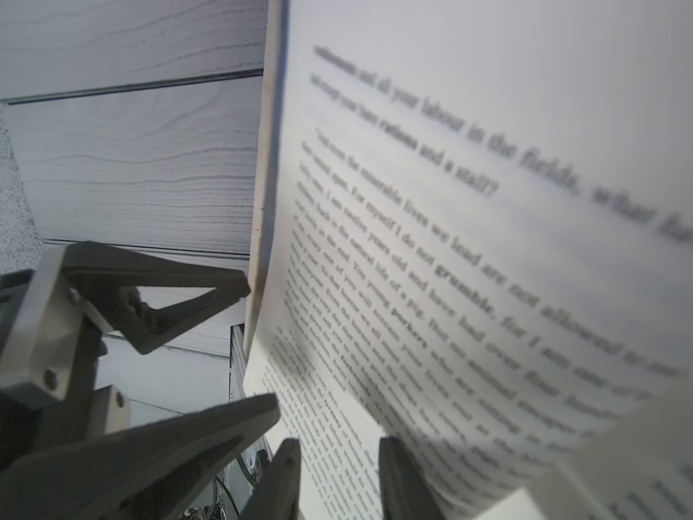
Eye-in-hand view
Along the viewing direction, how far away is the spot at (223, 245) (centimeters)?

Approximately 38.5 cm

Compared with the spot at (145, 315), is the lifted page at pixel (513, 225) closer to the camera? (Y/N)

Y

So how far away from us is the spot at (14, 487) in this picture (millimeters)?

Approximately 58 mm

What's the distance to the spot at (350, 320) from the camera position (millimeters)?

Approximately 93 mm

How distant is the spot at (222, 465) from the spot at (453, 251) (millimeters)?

Approximately 104 mm

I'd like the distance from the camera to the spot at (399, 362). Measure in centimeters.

Approximately 8.2 cm

